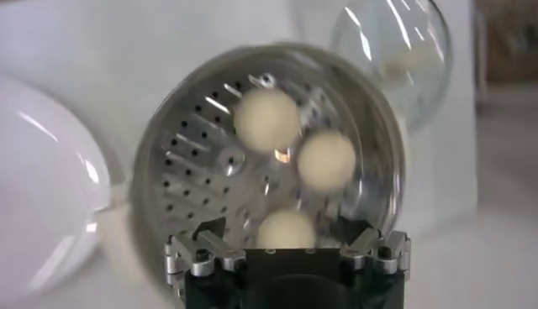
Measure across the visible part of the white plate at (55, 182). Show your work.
Actual size ≈ 26.3 cm
Opposite edges: (55, 102), (55, 284)
Apparent size = 284 − 102 = 182 px
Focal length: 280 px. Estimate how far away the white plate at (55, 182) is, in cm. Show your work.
Distance = focal length × actual size ÷ apparent size = 280 × 26.3 ÷ 182 = 40.5 cm
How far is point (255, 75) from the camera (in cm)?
32.1
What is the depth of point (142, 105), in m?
0.419
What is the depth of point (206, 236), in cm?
17.2
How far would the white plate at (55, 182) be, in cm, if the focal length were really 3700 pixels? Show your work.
Distance = focal length × actual size ÷ apparent size = 3700 × 26.3 ÷ 182 = 534.7 cm
